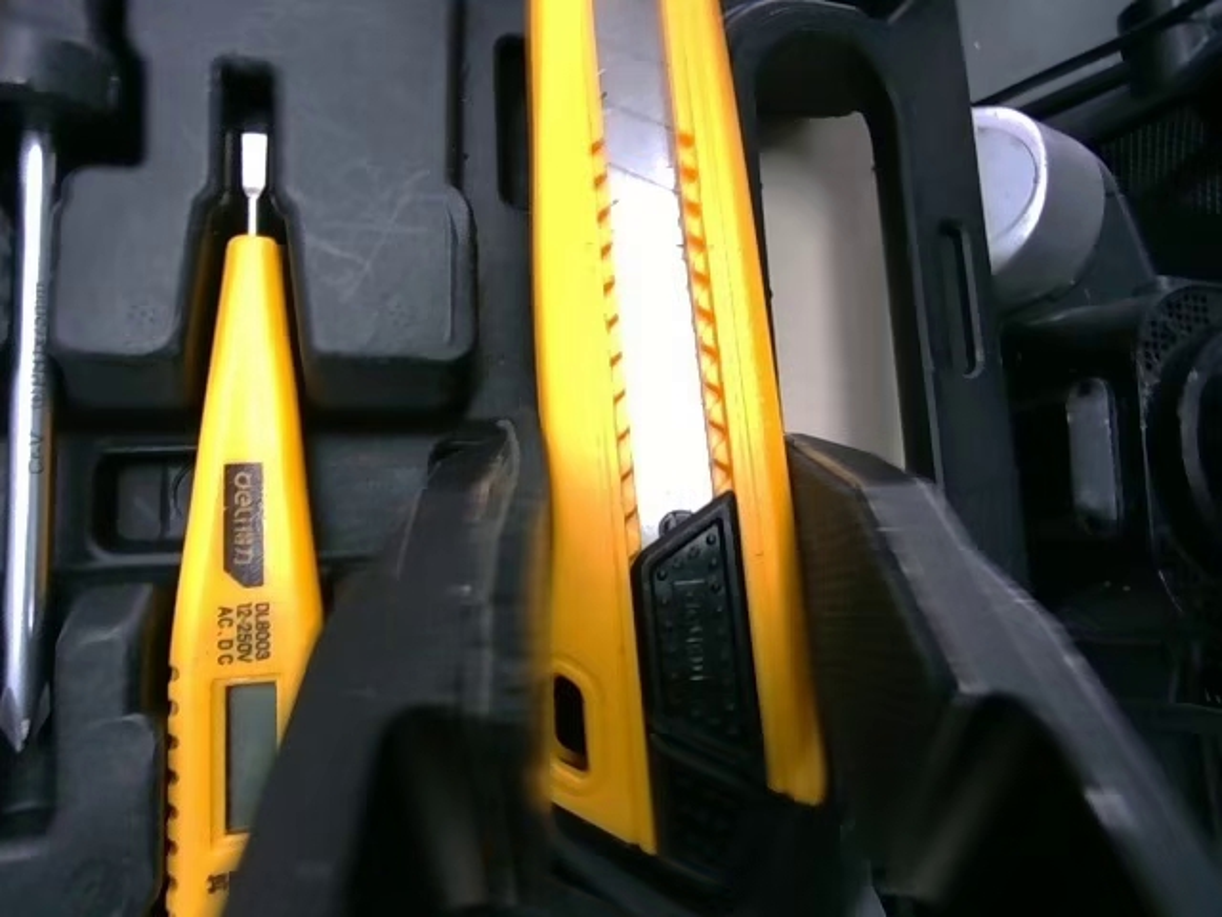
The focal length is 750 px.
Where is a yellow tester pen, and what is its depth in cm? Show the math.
Pixel: (249, 612)
Endpoints: (190, 521), (309, 536)
Size in pixels = √((309 − 190)² + (536 − 521)²) = 120 px
Real size ≈ 1.4 cm
Depth = focal length × real size ÷ size in pixels = 750 × 1.4 ÷ 120 = 8.8 cm
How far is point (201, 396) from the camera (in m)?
0.101
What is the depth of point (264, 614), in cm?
9.1
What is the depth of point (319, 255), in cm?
10.4
